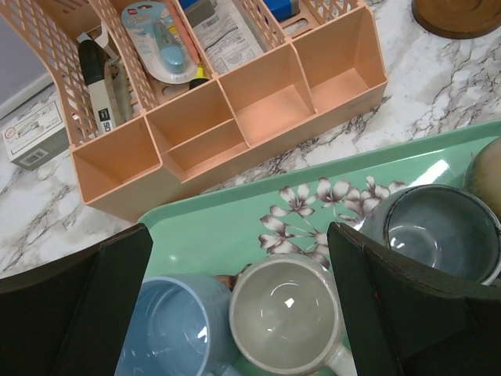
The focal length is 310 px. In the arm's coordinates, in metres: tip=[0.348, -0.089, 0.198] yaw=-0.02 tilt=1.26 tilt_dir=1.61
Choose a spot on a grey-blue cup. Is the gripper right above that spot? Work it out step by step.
Grey-blue cup: at (178, 333)
Going straight down, the gripper lands at: (267, 260)
Gap right in the picture ≈ -0.105 m
Gap up in the picture ≈ -0.055 m
Picture right, in the arm's axes = (cos(yaw), sin(yaw)) = (cos(-0.02), sin(-0.02)) = (1.000, -0.020)
Picture up, in the arm's axes = (-sin(yaw), cos(yaw)) = (0.020, 1.000)
Move = gap right × picture right + gap up × picture up = -0.105 × (1.000, -0.020) + (-0.055) × (0.020, 1.000) = (-0.106, -0.053) m
Goal = tip + move = (0.348, -0.089) + (-0.106, -0.053) = (0.242, -0.142) m
Length of the move = √((-0.106)² + (-0.053)²) = 0.119 m
Lined up (within 0.02 m)? 0.119 ≥ 0.02, so no
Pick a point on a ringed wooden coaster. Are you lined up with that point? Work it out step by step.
Ringed wooden coaster: at (449, 19)
Going straight down, the gripper lands at: (267, 260)
Gap right in the picture ≈ 0.220 m
Gap up in the picture ≈ 0.289 m
Picture right, in the arm's axes = (cos(yaw), sin(yaw)) = (cos(-0.02), sin(-0.02)) = (1.000, -0.020)
Picture up, in the arm's axes = (-sin(yaw), cos(yaw)) = (0.020, 1.000)
Move = gap right × picture right + gap up × picture up = 0.220 × (1.000, -0.020) + 0.289 × (0.020, 1.000) = (0.226, 0.285) m
Goal = tip + move = (0.348, -0.089) + (0.226, 0.285) = (0.574, 0.196) m
Length of the move = √(0.226² + 0.285²) = 0.364 m
Lined up (within 0.02 m)? 0.364 ≥ 0.02, so no
